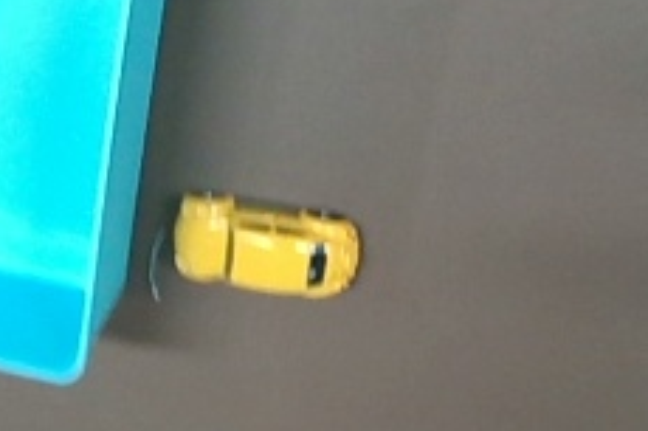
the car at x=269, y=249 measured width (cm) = 4.9
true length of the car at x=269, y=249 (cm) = 10.6
